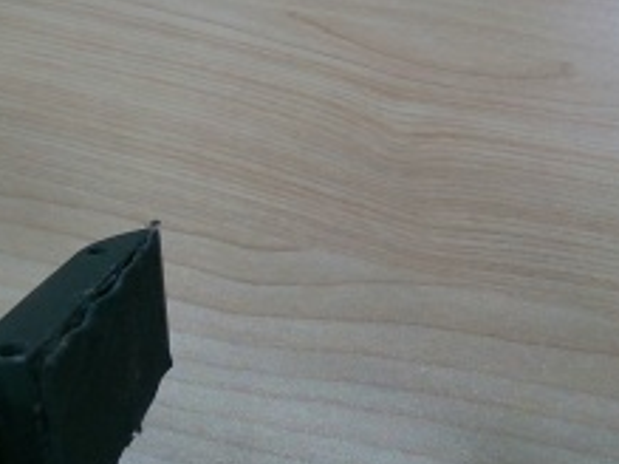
1. Verify: the surface at (52, 134) has smaller depth from the camera than the surface at (111, 15). Yes or no?
yes
2. How far away does the surface at (207, 89) sit from the point where this was shot, in cm?
19.4 cm
3. Say whether the surface at (496, 66) is located less than 10 cm from the camera that shot this. Yes or no?
no
4. Figure out whether the surface at (456, 445) or the surface at (261, 233) is nearer the camera.
the surface at (456, 445)
5. What distance is the surface at (1, 58) from the camera at, in cm?
20.4 cm
6. How far are the surface at (207, 89) and the surface at (52, 134) from each other, in cm?
4.7 cm
7. What's the 3D distance the surface at (1, 58) to the surface at (496, 66), in cm?
16.2 cm
